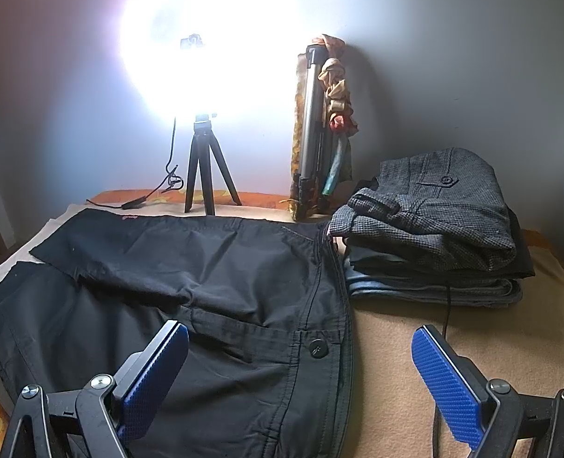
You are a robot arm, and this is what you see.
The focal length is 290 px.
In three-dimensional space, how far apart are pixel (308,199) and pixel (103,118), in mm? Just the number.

568

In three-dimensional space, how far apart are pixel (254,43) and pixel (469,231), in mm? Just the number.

472

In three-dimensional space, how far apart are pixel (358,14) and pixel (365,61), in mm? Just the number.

94

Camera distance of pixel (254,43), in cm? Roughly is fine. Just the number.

46

